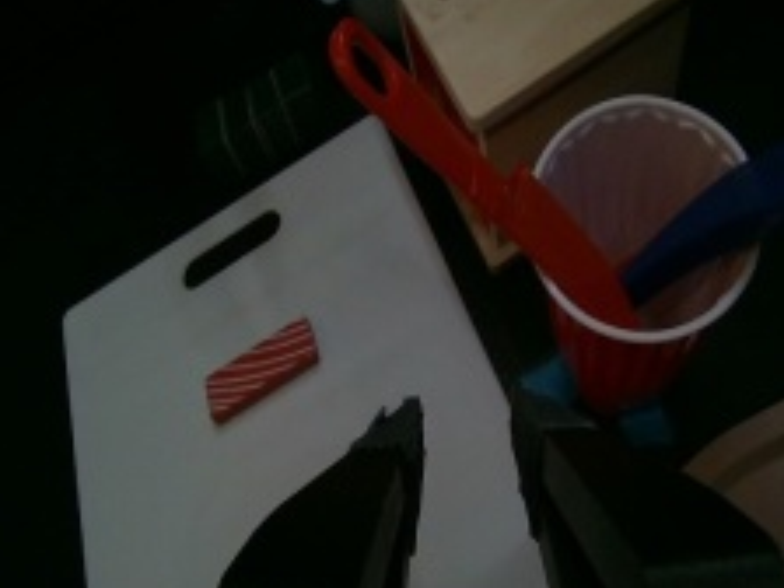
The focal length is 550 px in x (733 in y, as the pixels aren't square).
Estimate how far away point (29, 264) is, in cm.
47.4
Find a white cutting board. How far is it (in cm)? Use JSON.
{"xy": [197, 554], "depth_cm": 34.2}
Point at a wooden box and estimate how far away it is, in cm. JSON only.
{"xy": [551, 12], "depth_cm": 30.2}
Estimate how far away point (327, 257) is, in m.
0.407
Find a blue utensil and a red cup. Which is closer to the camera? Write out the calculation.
Blue utensil: pixel (740, 204), depth ≈ 20.9 cm
Red cup: pixel (635, 222), depth ≈ 30.8 cm
Comparison: 20.9 < 30.8
Answer: blue utensil
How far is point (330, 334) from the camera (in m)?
0.382
